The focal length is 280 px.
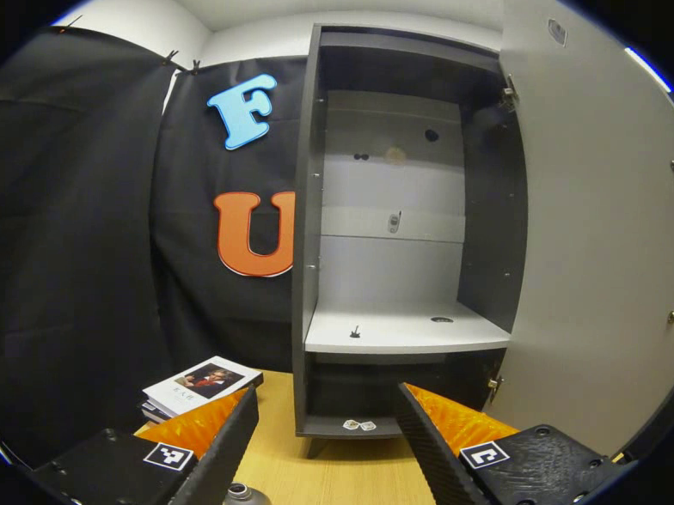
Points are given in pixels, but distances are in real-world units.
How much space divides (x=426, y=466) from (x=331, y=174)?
60.8 centimetres

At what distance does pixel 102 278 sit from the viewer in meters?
0.588

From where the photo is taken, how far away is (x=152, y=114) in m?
0.673

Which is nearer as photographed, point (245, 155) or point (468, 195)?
point (468, 195)

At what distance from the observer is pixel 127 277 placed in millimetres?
668

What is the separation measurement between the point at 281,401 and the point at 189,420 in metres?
0.629

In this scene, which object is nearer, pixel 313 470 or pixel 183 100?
pixel 313 470

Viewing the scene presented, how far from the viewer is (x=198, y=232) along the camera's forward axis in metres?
0.790

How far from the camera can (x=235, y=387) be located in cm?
49.0

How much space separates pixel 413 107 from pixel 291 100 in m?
0.444

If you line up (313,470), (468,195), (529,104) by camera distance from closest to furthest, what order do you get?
1. (529,104)
2. (313,470)
3. (468,195)

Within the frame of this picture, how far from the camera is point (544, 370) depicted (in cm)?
25.6

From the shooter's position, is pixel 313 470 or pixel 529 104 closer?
pixel 529 104

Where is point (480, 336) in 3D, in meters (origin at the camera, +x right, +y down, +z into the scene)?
(0.233, 0.149, 0.380)

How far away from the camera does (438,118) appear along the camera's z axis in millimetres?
581

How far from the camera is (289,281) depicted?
0.771 m

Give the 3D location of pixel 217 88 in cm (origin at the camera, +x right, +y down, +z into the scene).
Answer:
(-43.7, -71.5, 78.7)

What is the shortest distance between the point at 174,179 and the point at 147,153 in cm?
14.9

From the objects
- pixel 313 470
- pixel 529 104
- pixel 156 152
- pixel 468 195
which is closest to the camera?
pixel 529 104

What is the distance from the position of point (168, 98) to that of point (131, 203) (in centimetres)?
49.1

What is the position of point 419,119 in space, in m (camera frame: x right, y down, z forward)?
(0.203, -0.374, 0.583)

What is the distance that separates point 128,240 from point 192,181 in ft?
0.976

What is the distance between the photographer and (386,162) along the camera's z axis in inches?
23.55
